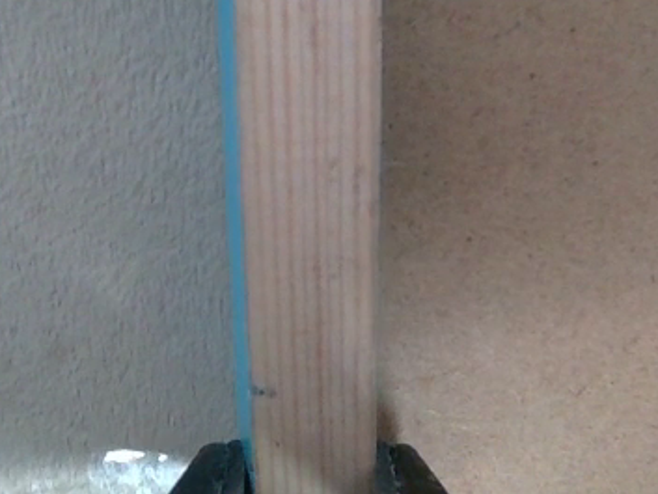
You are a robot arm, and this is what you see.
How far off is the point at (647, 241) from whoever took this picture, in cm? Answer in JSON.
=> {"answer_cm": 8.9}
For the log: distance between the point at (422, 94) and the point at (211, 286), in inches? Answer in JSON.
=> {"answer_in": 1.4}
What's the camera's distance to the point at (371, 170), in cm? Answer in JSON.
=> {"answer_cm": 6.8}
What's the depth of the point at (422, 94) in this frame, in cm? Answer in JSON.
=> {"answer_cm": 7.9}
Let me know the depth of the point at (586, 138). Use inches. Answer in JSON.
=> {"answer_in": 3.3}
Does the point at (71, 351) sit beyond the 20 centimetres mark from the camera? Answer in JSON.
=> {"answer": false}
